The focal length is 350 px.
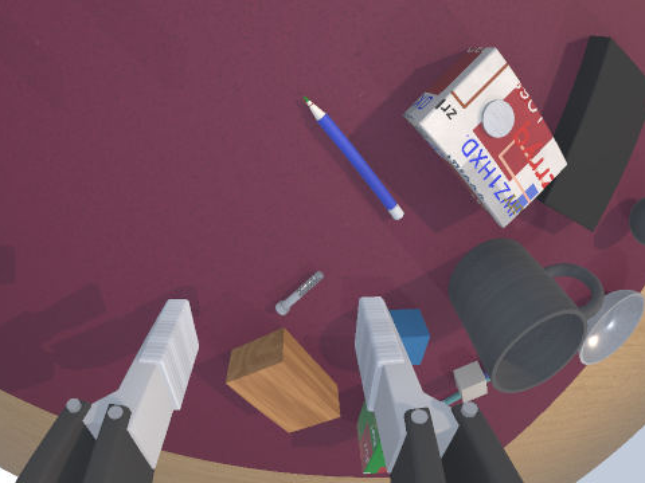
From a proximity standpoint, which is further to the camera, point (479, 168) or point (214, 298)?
point (214, 298)

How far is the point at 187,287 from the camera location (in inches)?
9.20

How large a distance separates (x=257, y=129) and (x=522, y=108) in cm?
14.7

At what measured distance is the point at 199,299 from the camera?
9.43 inches

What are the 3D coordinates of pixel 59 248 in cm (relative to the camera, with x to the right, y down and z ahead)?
(-19.9, 0.6, 21.1)

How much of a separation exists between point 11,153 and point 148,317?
16.7 cm

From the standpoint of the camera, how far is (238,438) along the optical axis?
0.340m

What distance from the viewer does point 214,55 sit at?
6.37 inches

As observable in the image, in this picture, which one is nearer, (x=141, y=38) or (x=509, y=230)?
(x=141, y=38)

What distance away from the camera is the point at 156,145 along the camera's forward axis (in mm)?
183

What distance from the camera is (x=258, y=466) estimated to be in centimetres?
38.0

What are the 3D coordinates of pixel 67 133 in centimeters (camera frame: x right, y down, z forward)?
(-16.1, -7.0, 17.1)

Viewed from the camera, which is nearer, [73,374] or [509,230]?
[509,230]

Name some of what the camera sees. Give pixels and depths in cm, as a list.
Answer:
- cube (411,333): 23.2 cm
- pen (355,160): 19.0 cm
- mug (515,303): 17.8 cm
- box (481,153): 16.8 cm
- block (284,381): 23.7 cm
- bolt (298,294): 23.3 cm

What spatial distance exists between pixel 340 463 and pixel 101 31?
0.496 meters

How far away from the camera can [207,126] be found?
18.1cm

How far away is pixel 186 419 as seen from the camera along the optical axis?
31.9 cm

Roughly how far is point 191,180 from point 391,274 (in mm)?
146
